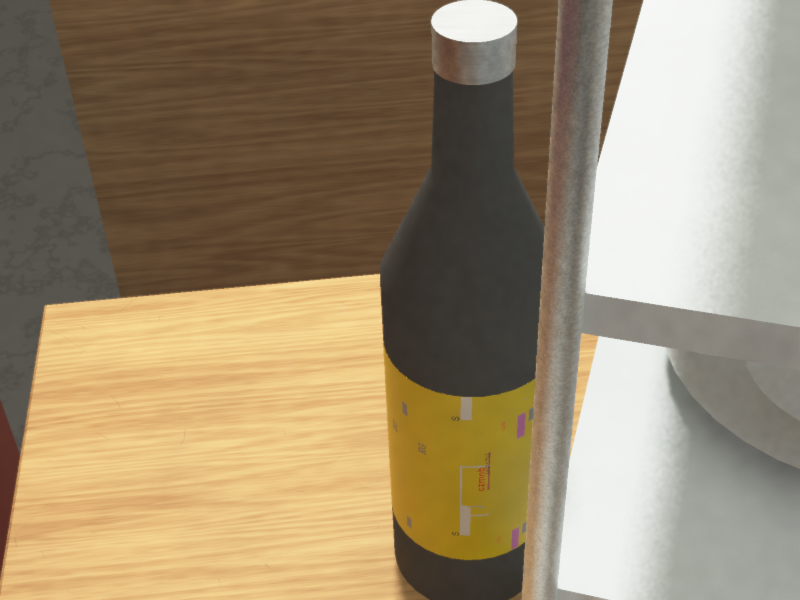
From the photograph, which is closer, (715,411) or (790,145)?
(790,145)

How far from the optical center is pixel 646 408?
1.612 feet

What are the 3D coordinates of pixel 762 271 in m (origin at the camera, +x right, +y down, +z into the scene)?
(0.101, -0.008, 0.342)

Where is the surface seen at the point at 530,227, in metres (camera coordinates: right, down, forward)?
(0.051, -0.028, 0.478)

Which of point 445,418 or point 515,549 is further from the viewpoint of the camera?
point 515,549

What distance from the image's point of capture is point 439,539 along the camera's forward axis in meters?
0.571

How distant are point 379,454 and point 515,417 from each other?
176 millimetres

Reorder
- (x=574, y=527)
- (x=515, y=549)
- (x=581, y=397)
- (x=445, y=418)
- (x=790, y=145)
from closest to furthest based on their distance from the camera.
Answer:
(x=790, y=145) < (x=574, y=527) < (x=445, y=418) < (x=515, y=549) < (x=581, y=397)

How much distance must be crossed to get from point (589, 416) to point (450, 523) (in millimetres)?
104

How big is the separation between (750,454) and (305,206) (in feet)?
2.214

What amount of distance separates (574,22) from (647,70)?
15.2cm

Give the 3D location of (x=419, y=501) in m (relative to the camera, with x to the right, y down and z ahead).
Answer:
(0.009, 0.092, 0.561)

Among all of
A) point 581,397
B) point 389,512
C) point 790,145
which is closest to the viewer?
point 790,145

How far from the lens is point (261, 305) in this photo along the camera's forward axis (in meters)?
0.775

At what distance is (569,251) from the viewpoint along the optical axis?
0.322 meters

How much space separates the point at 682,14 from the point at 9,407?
4.510 feet

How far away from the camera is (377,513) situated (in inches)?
25.53

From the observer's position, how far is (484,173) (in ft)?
1.496

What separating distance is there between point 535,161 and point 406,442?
1.936 ft

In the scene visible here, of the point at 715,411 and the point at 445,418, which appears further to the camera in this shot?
the point at 445,418

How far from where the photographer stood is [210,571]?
2.047 feet

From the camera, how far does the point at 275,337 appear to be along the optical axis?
2.468 ft

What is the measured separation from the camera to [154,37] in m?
0.969
